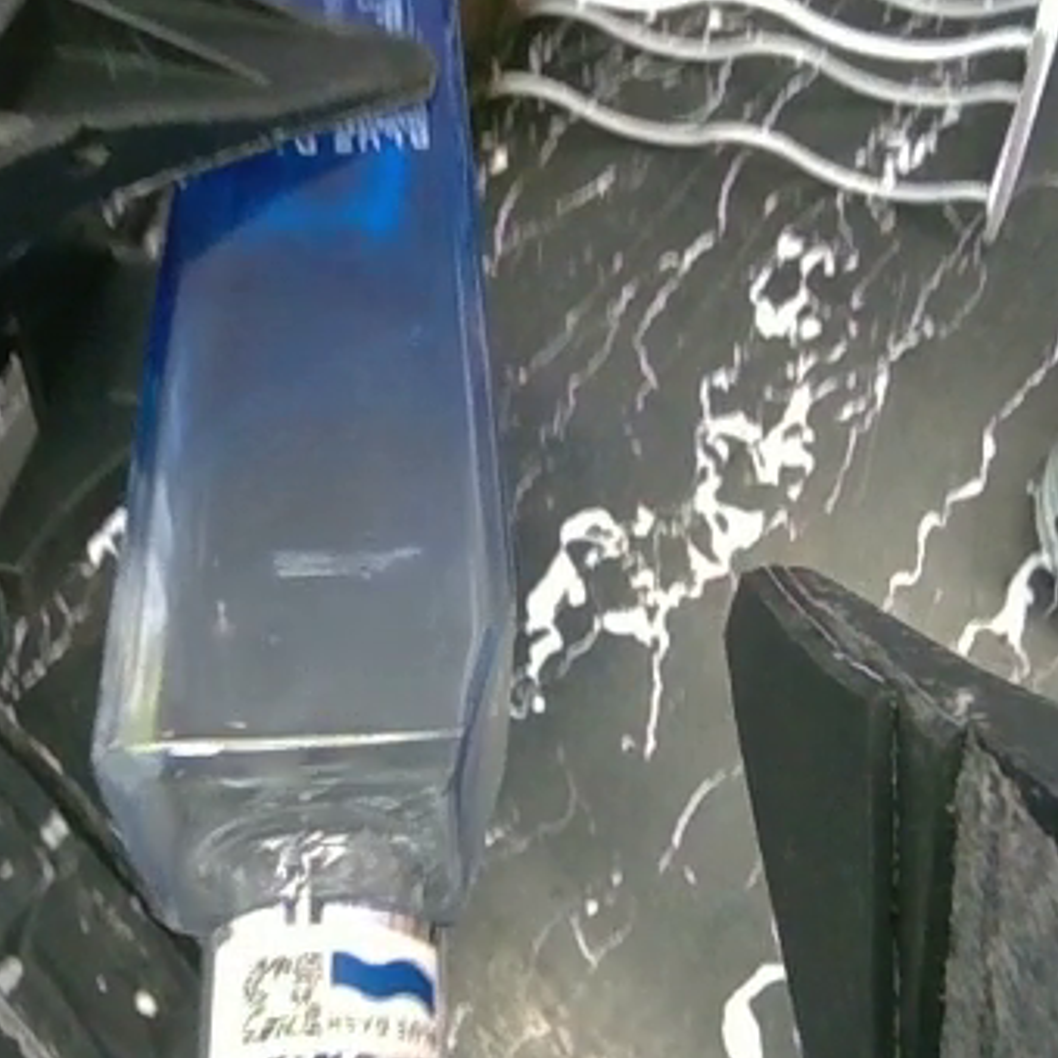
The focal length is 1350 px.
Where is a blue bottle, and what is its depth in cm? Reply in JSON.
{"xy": [303, 714], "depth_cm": 19.1}
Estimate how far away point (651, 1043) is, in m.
0.456
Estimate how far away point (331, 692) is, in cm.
19.3
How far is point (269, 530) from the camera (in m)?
0.211
